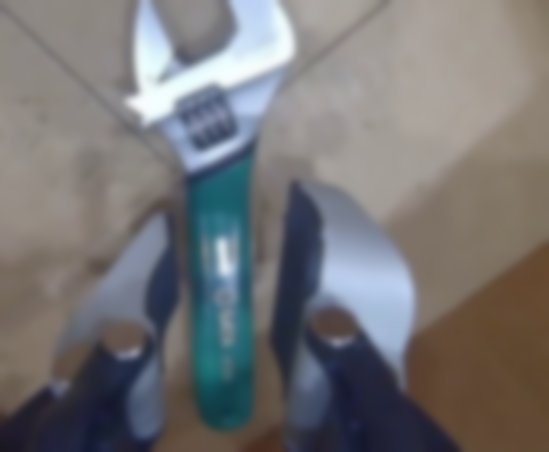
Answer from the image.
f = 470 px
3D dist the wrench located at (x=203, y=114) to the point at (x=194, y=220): 0.028 m.
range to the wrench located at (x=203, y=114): 0.116 m.
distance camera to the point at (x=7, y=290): 0.138 m.
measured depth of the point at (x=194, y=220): 0.125 m.
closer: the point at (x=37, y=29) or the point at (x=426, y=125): The point at (x=37, y=29).
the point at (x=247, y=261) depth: 0.128 m.
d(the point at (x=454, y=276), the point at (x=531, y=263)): 0.029 m.
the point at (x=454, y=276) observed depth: 0.177 m.
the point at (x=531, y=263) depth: 0.177 m.
